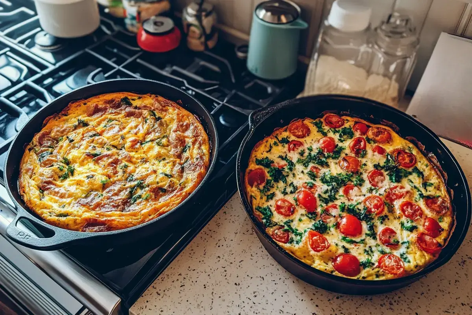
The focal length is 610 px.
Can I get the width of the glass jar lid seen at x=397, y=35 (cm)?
6.8 centimeters
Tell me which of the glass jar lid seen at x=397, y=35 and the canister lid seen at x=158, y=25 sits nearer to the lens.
The glass jar lid
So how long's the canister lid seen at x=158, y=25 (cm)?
5.7 centimeters
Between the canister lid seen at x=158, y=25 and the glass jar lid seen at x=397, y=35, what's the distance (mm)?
433 millimeters
